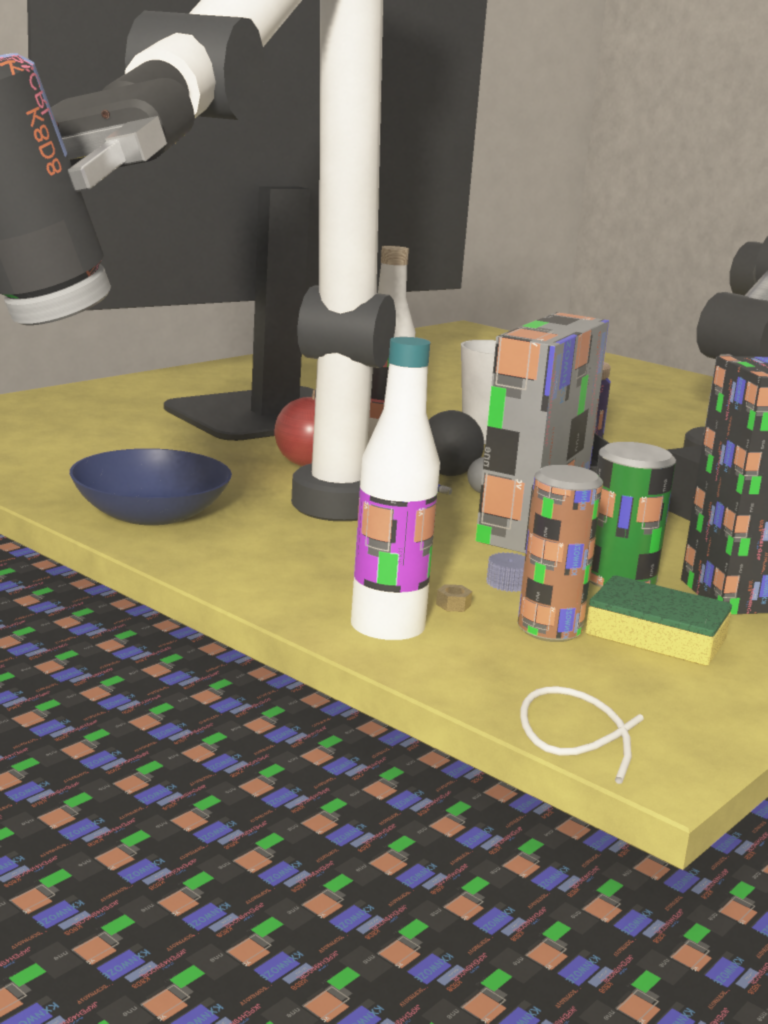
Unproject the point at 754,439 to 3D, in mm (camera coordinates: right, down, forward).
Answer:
(302, -59, 1026)

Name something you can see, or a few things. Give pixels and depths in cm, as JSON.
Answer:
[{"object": "bottle", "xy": [397, 504], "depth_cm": 94.8}, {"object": "ball", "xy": [456, 441], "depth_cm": 135.1}]

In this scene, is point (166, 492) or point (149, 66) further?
point (166, 492)

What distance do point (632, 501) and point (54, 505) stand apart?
54.9cm

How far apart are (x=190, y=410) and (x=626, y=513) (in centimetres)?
64.8

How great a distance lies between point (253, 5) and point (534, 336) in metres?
0.392

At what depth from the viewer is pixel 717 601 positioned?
1024 millimetres

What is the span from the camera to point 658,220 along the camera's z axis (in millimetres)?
5213

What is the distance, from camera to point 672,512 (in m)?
1.327

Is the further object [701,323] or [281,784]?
[281,784]

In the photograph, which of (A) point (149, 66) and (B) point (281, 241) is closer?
(A) point (149, 66)

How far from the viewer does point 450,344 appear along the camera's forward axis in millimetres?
2065

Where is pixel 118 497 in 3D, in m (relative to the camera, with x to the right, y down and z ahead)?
(-0.239, -0.013, 1.133)

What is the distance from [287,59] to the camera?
56.62 inches

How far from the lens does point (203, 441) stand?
4.763 ft

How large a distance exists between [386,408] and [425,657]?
0.629ft

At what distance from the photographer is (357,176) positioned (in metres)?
1.118

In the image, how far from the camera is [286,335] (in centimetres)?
152.2
